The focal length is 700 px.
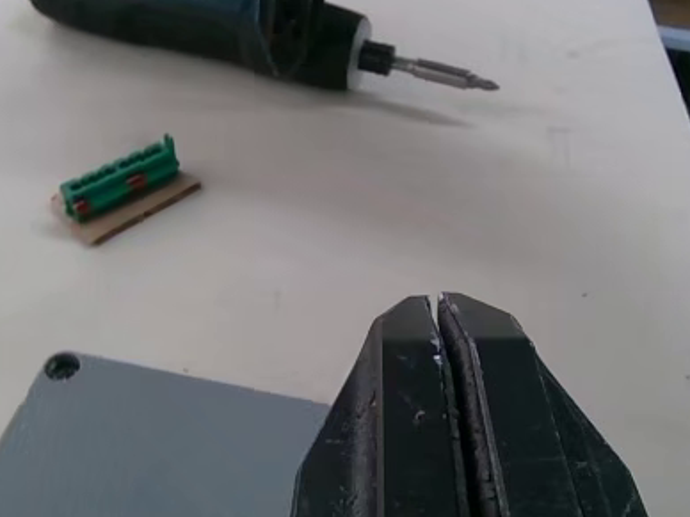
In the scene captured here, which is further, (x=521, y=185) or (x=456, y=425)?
(x=521, y=185)

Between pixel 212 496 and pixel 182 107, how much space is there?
0.738ft

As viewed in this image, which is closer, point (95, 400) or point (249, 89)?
point (95, 400)

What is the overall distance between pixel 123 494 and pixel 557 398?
105mm

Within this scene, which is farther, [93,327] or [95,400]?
[93,327]

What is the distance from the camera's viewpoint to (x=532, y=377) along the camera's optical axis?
71 mm

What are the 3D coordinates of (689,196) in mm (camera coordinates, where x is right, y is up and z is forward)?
(165, 30, 328)

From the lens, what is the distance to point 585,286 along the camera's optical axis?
280mm

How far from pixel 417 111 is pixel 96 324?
0.187 metres

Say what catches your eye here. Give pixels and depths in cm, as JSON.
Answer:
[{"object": "lid", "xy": [120, 510], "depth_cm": 14.3}]

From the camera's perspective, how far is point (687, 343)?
0.264 meters

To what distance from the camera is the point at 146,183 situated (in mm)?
279

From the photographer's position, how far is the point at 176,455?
15.2 cm

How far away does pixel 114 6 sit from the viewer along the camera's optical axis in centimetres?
34.8

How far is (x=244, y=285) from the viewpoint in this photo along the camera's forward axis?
26.2 cm

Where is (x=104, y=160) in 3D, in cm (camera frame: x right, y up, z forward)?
(-10.2, 4.2, 30.1)

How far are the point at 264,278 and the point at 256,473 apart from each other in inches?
4.77

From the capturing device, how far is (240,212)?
11.31 inches
